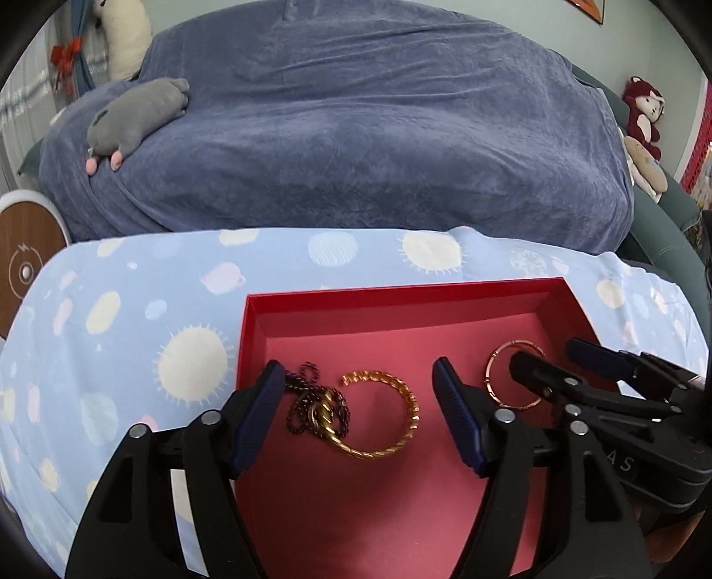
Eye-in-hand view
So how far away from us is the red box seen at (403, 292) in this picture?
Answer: It's 16.7 centimetres away.
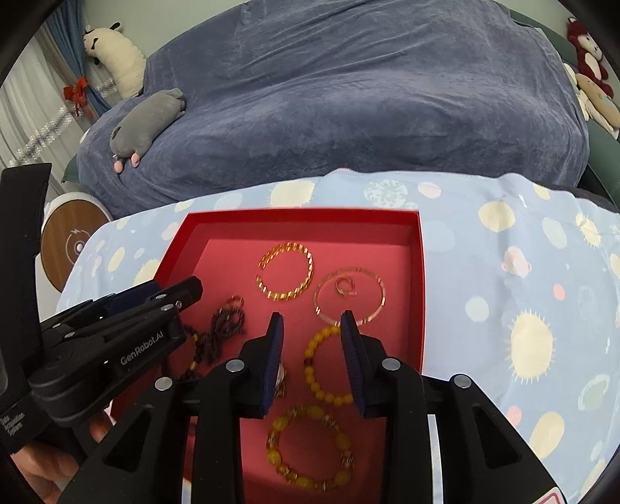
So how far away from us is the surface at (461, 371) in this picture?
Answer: It's 14.5 centimetres away.
